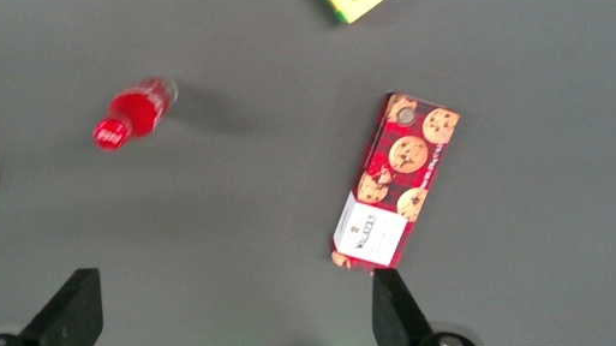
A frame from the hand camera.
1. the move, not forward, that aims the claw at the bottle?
left 11.7 centimeters, up 2.0 centimeters
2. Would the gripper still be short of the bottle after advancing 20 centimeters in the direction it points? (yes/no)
yes
